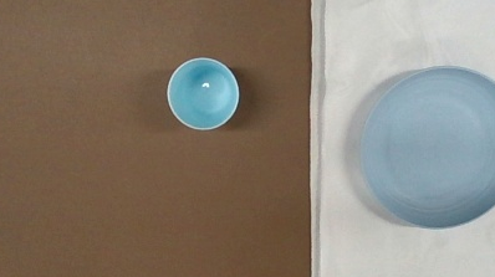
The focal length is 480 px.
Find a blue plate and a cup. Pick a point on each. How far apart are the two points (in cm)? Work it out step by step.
Blue plate: at (440, 145), depth ≈ 59.4 cm
Cup: at (203, 93), depth ≈ 57.9 cm
Offset across the image ≈ 29.8 cm
Depth offset = 59.4 − 57.9 = 1.5 cm
Straight-line distance = √(offset across the image² + depth offset²) = √(29.8² + 1.5²) = 29.8 cm
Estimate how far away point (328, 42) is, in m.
0.580
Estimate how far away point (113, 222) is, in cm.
62.0
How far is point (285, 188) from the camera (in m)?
0.611
